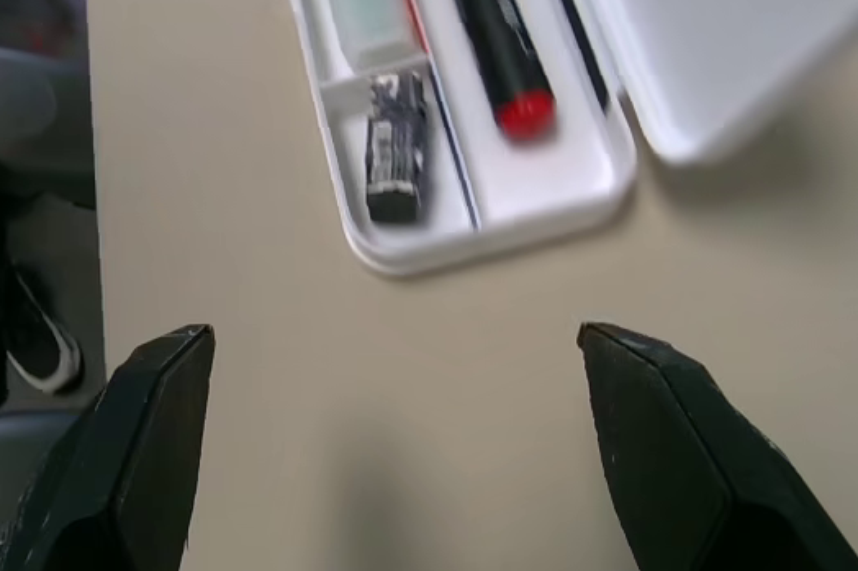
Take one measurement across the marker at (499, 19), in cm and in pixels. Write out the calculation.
Actual span ~ 1.6 cm
Edge pixels: (467, 32), (518, 13)
Apparent span = sqrt((518 - 467)**2 + (32 - 13)**2) = 54 px
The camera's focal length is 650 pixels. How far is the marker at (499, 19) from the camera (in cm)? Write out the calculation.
Depth = focal length * actual span / apparent span = 650 * 1.6 / 54 = 19.3 cm
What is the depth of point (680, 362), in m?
0.098
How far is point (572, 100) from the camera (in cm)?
19.4
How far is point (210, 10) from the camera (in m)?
0.236
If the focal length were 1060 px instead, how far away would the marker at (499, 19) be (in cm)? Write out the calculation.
Depth = focal length * actual span / apparent span = 1060 * 1.6 / 54 = 31.4 cm
